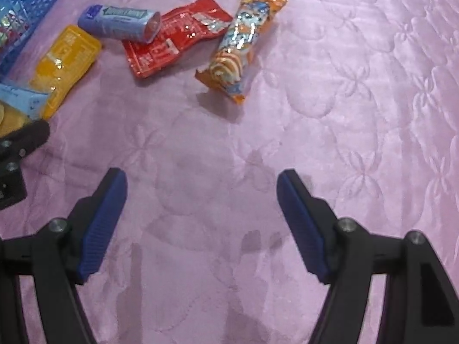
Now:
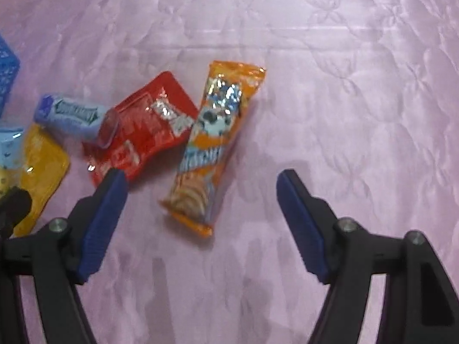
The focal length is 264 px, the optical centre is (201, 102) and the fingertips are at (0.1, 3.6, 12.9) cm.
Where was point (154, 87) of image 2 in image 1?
[195, 6]
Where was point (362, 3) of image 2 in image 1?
out of view
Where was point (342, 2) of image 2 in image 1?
out of view
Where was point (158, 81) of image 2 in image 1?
[198, 2]
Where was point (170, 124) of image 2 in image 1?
[208, 27]
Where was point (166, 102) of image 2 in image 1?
[205, 15]
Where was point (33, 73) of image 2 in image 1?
[73, 0]
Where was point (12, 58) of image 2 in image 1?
out of view
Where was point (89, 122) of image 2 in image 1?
[138, 18]
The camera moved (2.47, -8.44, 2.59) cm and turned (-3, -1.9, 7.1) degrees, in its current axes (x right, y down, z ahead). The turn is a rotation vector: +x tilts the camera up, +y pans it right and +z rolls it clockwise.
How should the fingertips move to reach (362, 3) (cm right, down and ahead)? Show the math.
Match in image 1: out of view, so can't triangulate
Depth by eye ≈ 20.0 cm
Right of the camera ≈ 15.0 cm
Down from the camera ≈ -9.3 cm
Offset = (right, down, depth) - fingertips = (15.0, -9.3, 20.0) - (0.1, 3.6, 12.9) = (14.9, -12.9, 7.1) cm
Is that point where the fingertips would close? no
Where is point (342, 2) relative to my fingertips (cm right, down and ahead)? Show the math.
Match in image 1: out of view, so can't triangulate
Depth by eye ≈ 20.4 cm
Right of the camera ≈ 12.9 cm
Down from the camera ≈ -9.2 cm
Offset = (right, down, depth) - fingertips = (12.9, -9.2, 20.4) - (0.1, 3.6, 12.9) = (12.8, -12.8, 7.5) cm
Is that point where the fingertips would close? no
